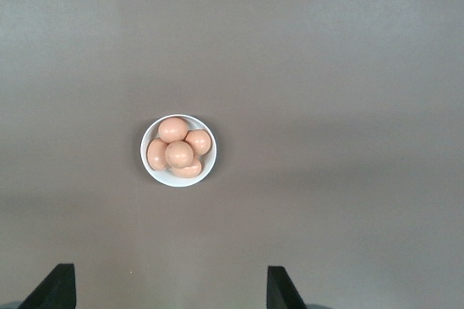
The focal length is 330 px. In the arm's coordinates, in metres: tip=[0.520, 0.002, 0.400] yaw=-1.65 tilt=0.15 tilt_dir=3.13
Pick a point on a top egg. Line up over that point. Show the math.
Top egg: at (173, 127)
Spot straight below the gripper: (184, 132)
Offset right in the picture ~ -0.015 m
Offset up in the picture ~ 0.009 m
Picture right, in the arm's axes = (cos(yaw), sin(yaw)) = (cos(-1.65), sin(-1.65)) = (-0.079, -0.997)
Picture up, in the arm's axes = (-sin(yaw), cos(yaw)) = (0.997, -0.079)
Move = offset right * picture right + offset up * picture up = -0.015 * (-0.079, -0.997) + 0.009 * (0.997, -0.079) = (0.010, 0.014) m
Goal = tip + move = (0.520, 0.002) + (0.010, 0.014) = (0.530, 0.016) m
Length of the move = sqrt(0.010**2 + 0.014**2) = 0.017 m
Lined up already (within 0.02 m)? 0.017 < 0.02, so yes
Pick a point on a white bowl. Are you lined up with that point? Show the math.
White bowl: at (166, 177)
Spot straight below the gripper: (184, 132)
Offset right in the picture ~ -0.030 m
Offset up in the picture ~ -0.076 m
Picture right, in the arm's axes = (cos(yaw), sin(yaw)) = (cos(-1.65), sin(-1.65)) = (-0.079, -0.997)
Picture up, in the arm's axes = (-sin(yaw), cos(yaw)) = (0.997, -0.079)
Move = offset right * picture right + offset up * picture up = -0.030 * (-0.079, -0.997) + (-0.076) * (0.997, -0.079) = (-0.073, 0.036) m
Goal = tip + move = (0.520, 0.002) + (-0.073, 0.036) = (0.447, 0.038) m
Length of the move = sqrt((-0.073)**2 + 0.036**2) = 0.081 m
Lined up (within 0.02 m)? 0.081 >= 0.02, so no
